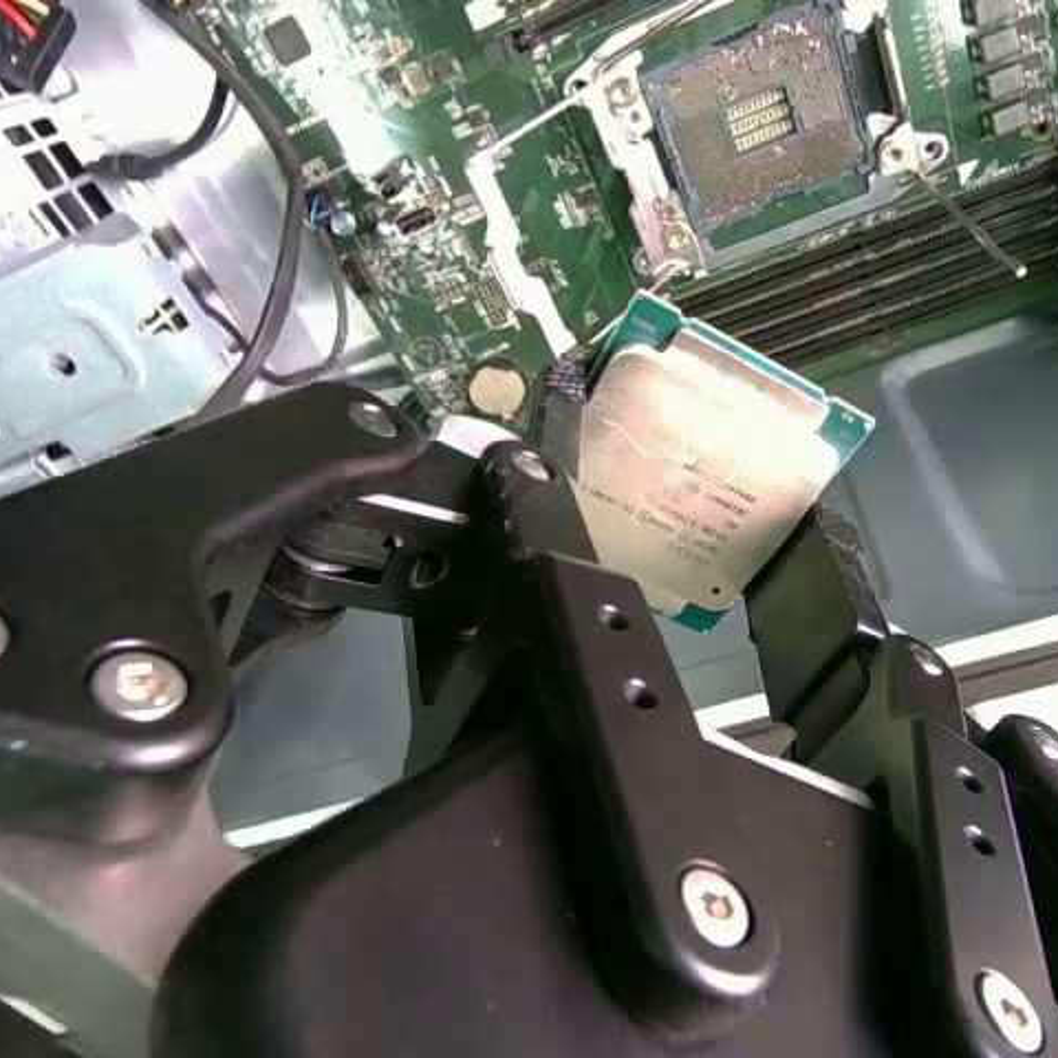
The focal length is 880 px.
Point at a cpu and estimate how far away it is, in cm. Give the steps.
Position in the image: (699, 492)
Edges: (582, 368), (788, 533)
Span in the image = sqrt((788 - 582)**2 + (533 - 368)**2) = 264 px
True span ~ 4.7 cm
Depth = focal length * true span / span in the image = 880 * 4.7 / 264 = 15.7 cm
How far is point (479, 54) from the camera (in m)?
0.255
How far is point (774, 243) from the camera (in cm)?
28.2
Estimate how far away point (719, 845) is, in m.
0.069
